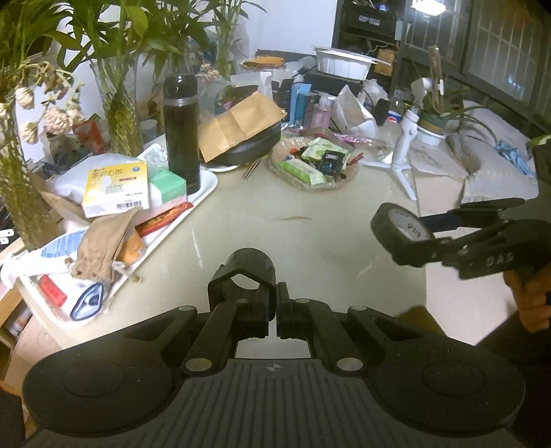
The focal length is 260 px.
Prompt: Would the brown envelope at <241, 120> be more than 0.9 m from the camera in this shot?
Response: no

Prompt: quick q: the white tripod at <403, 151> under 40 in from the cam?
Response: yes

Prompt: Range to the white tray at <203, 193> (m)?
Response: 0.487 m

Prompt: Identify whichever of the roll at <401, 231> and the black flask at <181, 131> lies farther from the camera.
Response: the black flask

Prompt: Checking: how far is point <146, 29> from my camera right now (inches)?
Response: 10.0 in

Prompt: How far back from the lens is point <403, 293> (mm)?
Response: 367 mm

